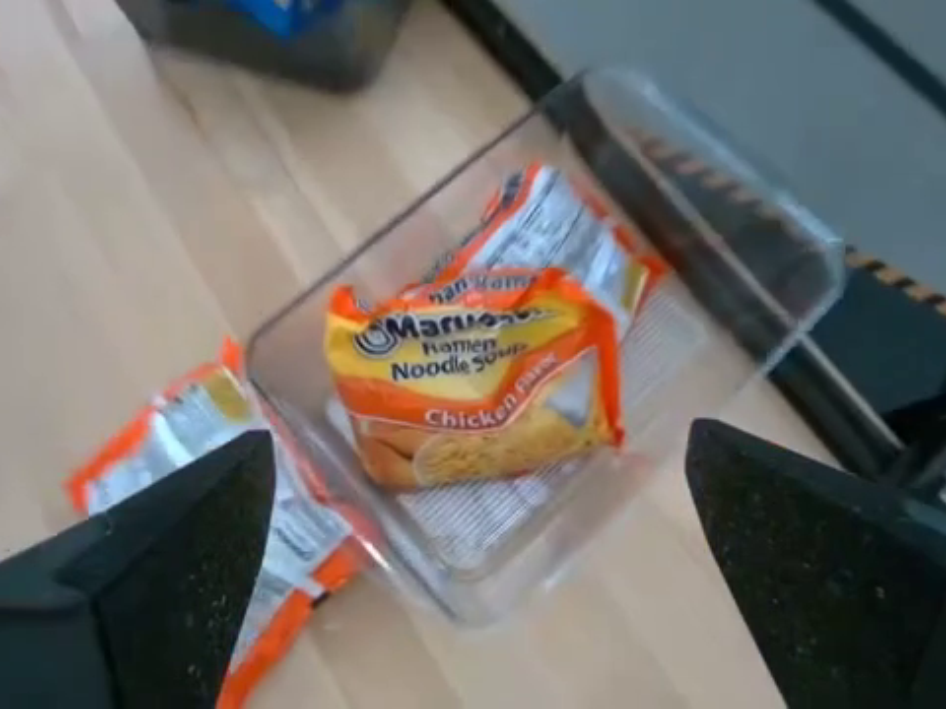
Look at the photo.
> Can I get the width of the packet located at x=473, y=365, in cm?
13.3
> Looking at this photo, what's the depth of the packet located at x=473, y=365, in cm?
28.9
